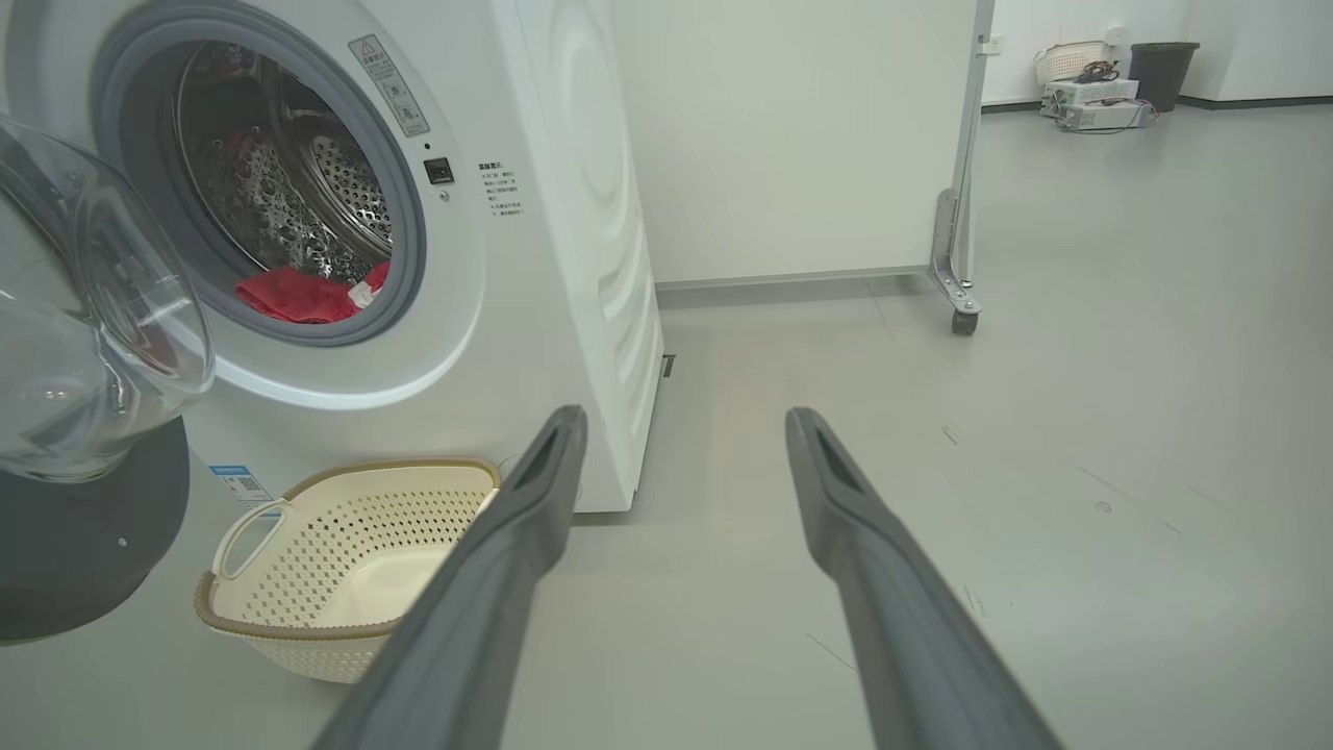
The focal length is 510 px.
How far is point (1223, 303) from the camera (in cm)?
92.8
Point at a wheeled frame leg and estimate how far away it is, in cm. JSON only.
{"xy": [946, 206], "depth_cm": 96.2}
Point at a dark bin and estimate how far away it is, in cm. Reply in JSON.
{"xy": [1159, 64], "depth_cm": 189.5}
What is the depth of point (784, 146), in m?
0.919
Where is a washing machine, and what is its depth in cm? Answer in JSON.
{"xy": [256, 107], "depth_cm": 58.4}
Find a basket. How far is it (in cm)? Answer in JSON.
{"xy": [1062, 60], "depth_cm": 212.4}
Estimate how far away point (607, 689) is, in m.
0.519
